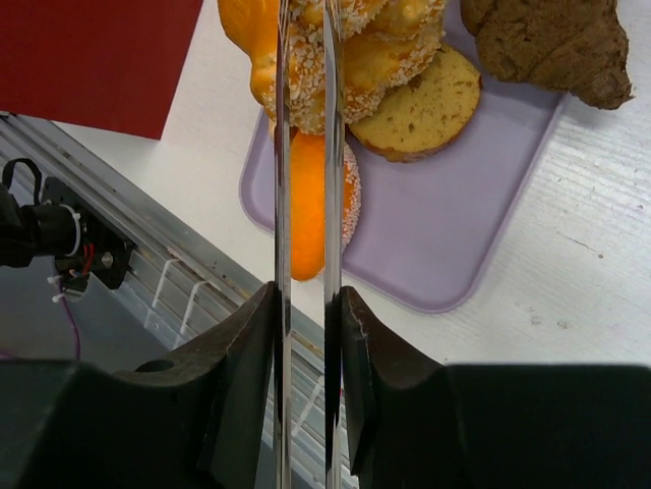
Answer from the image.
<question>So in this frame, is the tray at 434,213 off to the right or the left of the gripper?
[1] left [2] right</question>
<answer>[2] right</answer>
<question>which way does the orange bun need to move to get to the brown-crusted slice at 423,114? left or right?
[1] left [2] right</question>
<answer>[2] right</answer>
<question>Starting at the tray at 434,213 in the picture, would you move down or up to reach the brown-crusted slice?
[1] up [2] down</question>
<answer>[1] up</answer>
